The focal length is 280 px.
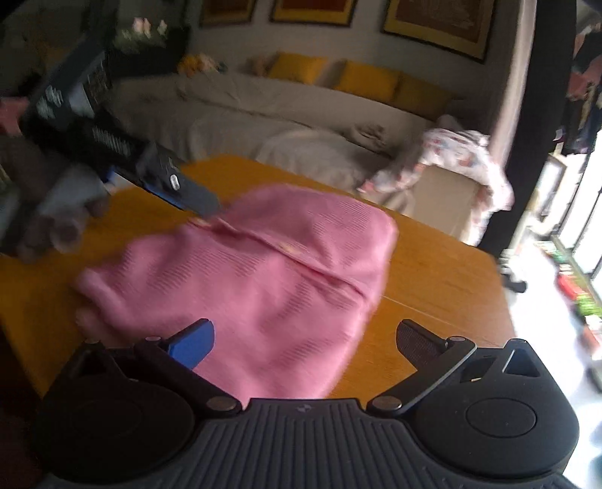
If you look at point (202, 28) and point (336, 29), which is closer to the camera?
point (336, 29)

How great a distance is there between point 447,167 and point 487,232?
707 millimetres

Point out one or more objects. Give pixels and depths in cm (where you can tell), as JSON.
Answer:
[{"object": "pink knit cardigan", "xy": [263, 278]}, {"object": "counter", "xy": [433, 271], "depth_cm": 35.7}]

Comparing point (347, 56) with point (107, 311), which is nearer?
point (107, 311)

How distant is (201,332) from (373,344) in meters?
0.16

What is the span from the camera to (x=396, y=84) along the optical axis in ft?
4.66

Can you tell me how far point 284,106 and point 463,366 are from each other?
1904 mm

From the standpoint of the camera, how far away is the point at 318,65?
5.314 feet

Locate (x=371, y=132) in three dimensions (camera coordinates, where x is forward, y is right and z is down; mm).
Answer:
(1363, 358, -661)

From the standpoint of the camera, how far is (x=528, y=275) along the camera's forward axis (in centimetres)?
177.3

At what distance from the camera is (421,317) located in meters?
0.27

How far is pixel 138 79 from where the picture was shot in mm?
1673

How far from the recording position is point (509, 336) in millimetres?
272

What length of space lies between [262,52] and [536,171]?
206.1 centimetres

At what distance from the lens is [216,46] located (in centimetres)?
192.0

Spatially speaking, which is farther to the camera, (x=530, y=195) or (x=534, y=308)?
(x=534, y=308)

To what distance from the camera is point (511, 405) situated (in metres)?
0.04

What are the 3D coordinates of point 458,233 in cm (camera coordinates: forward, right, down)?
(90.7, 56.0, -8.4)
